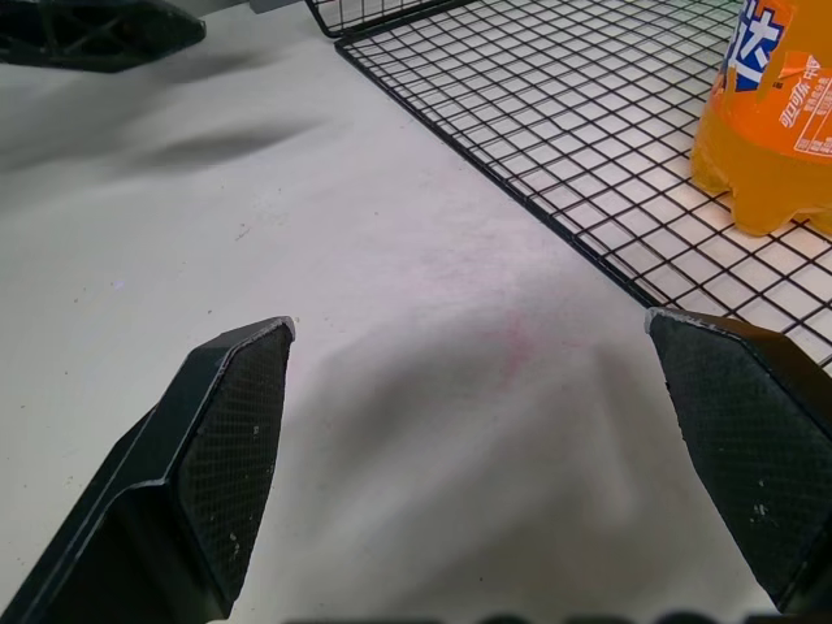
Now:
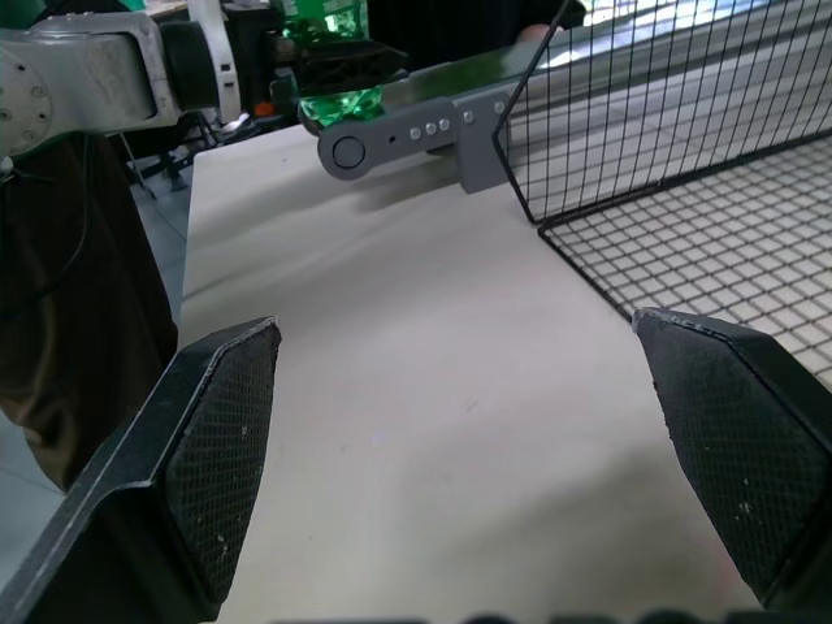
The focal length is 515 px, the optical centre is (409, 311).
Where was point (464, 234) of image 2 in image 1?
[252, 57]
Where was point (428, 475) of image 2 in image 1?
[190, 314]
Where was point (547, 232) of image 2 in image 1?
[350, 49]
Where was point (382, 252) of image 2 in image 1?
[150, 84]
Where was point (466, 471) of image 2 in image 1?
[237, 303]
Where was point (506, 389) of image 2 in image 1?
[290, 211]
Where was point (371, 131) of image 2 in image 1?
out of view
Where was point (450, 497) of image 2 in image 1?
[215, 333]
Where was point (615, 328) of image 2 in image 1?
[417, 137]
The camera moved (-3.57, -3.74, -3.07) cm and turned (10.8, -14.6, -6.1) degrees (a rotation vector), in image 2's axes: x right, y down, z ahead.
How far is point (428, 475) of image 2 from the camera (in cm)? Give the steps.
In image 1: (190, 314)
Lens distortion: small
Corrected for the turn = (190, 314) rotated by (-10.8, 14.6, 6.1) degrees = (327, 394)
Disparity in x = 327 - 428 = -101 px
Pixels from centre = 327 - 409 = -82 px
Depth = (focal length * move right - pixels from centre * move ahead) / disparity = (515 * (-3.57) - (-82) * (-3.07)) / (-101) = (-1838.55 - 251.74) / (-101) = -2090.29 / (-101) = 20.7 cm
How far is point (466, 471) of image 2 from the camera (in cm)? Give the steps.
In image 1: (237, 303)
Lens distortion: small
Corrected for the turn = (237, 303) rotated by (-10.8, 14.6, 6.1) degrees = (370, 388)
Disparity in x = 370 - 466 = -96 px
Pixels from centre = 370 - 409 = -39 px
Depth = (focal length * move right - pixels from centre * move ahead) / disparity = (515 * (-3.57) - (-39) * (-3.07)) / (-96) = (-1838.55 - 119.73) / (-96) = -1958.28 / (-96) = 20.4 cm
